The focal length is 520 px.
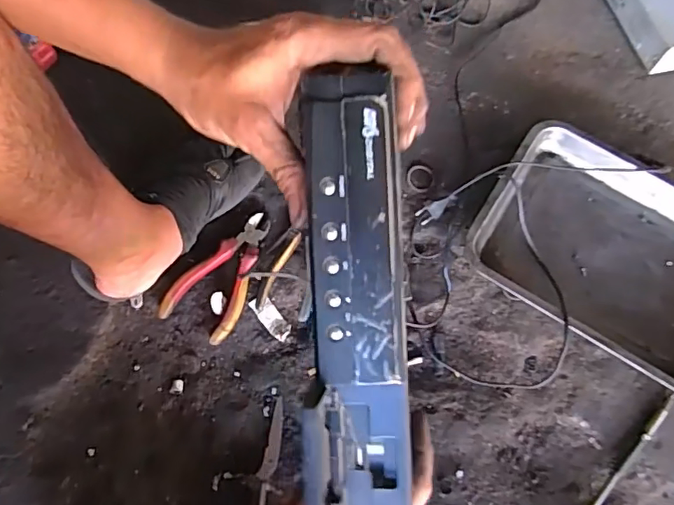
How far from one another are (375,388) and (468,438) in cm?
37.8

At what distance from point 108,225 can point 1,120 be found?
0.196 meters

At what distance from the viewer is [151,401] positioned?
632 mm

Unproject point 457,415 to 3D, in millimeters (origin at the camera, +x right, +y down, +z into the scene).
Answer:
(146, 197, 624)

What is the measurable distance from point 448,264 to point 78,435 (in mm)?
492

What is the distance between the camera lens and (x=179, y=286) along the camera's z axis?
0.664m

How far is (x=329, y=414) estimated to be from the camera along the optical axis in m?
0.301

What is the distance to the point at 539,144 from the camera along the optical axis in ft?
2.388

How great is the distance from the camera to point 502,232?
69.8cm

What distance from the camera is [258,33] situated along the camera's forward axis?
11.75 inches

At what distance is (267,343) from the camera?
66.9 cm

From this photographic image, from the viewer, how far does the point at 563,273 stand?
2.257 feet

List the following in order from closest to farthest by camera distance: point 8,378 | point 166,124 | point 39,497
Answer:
point 39,497
point 8,378
point 166,124

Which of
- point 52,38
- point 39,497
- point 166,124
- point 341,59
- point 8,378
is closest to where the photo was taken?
point 341,59

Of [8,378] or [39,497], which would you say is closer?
[39,497]

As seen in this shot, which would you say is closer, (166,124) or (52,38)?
(52,38)

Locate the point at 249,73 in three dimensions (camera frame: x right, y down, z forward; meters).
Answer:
(-0.049, -0.100, 0.296)

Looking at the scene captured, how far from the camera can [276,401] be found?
0.634 meters

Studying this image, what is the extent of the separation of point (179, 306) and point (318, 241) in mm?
440

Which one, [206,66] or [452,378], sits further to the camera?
[452,378]

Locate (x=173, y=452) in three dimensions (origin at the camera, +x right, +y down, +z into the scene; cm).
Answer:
(-18.8, 23.0, 61.1)

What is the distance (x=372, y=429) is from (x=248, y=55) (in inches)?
8.79

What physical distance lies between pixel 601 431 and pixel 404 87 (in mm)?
528
